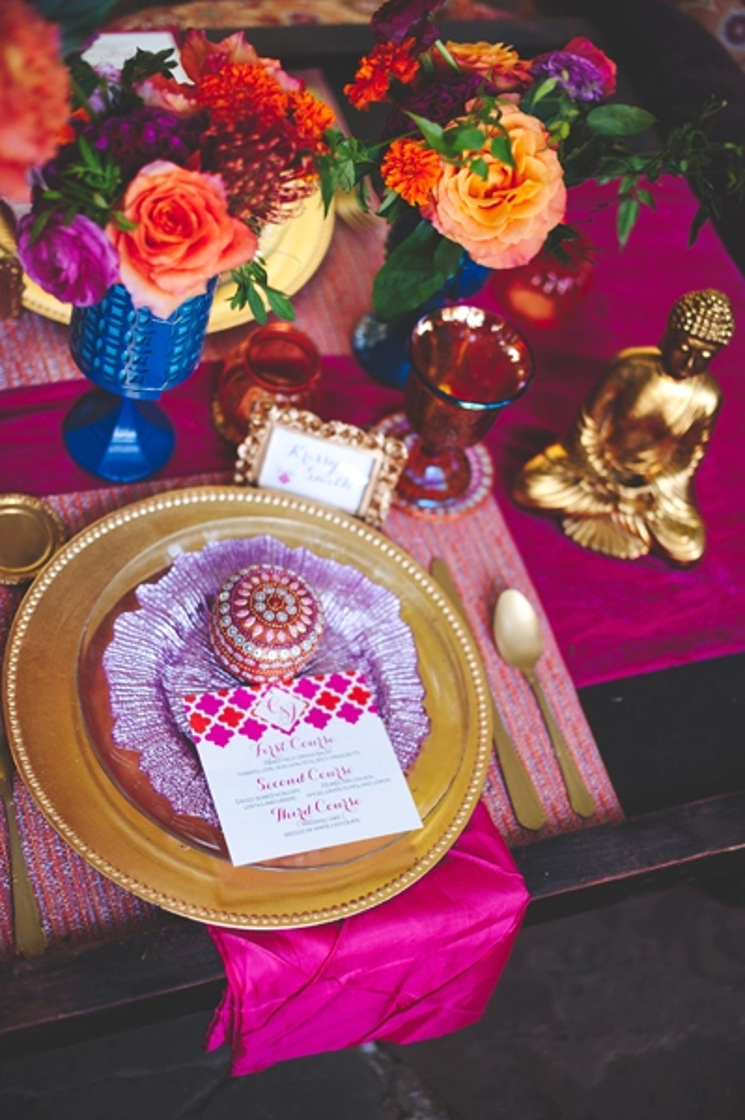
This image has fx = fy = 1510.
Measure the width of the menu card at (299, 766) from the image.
5 in

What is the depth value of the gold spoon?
45 in

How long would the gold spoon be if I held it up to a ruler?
7 in

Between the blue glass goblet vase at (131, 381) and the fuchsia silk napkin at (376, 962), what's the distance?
17 in

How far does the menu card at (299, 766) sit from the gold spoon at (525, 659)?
9 in

